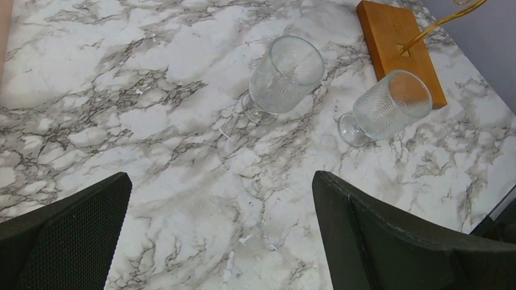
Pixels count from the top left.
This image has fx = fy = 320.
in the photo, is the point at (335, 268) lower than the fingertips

Yes.

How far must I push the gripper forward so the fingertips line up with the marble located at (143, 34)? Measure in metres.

Close to 0.312 m.

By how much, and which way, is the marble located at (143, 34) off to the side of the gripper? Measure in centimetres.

It comes to 11.9 cm to the left.

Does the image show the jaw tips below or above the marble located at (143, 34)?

In the image, the jaw tips are below the marble located at (143, 34).

